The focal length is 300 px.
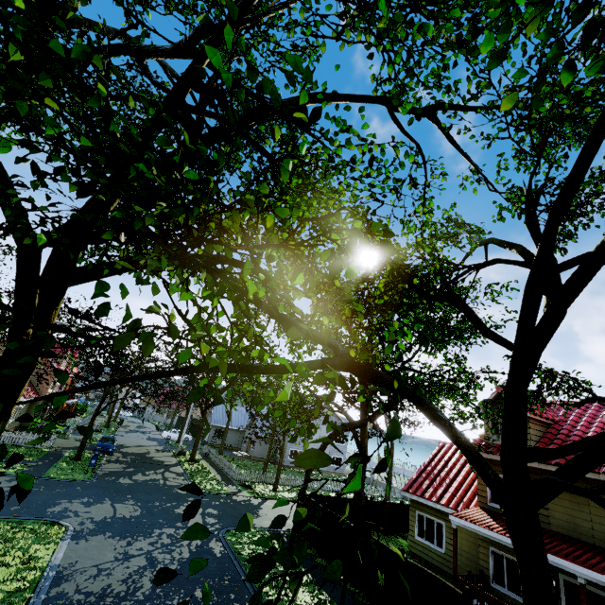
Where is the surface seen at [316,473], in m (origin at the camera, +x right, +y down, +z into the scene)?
(1.90, 23.62, 41.88)

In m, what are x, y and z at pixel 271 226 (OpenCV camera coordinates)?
(-0.31, -0.77, 3.06)

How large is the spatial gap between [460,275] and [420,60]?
20.9 ft

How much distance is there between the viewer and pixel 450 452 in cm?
1981

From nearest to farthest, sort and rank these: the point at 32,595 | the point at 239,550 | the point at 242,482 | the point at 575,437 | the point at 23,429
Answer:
the point at 32,595 → the point at 575,437 → the point at 239,550 → the point at 242,482 → the point at 23,429

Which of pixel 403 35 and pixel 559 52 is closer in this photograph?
pixel 559 52

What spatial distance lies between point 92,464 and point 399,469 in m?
66.7

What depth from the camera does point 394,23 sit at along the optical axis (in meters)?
7.79

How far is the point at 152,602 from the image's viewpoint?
9758mm

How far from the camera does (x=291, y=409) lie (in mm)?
18641

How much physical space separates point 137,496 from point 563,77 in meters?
25.3

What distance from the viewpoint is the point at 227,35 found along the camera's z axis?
2361 millimetres

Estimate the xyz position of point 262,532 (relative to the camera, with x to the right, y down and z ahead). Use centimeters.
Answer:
(-227, 1302, 1711)

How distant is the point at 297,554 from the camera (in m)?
2.04

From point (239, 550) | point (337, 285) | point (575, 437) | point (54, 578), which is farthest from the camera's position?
point (239, 550)

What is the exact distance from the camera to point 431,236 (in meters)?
11.4

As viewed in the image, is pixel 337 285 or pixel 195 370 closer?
pixel 195 370

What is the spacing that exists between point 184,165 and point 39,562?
1505cm

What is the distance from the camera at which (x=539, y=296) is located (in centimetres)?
623

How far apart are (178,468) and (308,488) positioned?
1323 cm

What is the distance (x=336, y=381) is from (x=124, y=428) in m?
60.7

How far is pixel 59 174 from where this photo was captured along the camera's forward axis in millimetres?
2928

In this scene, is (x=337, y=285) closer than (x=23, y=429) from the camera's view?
Yes
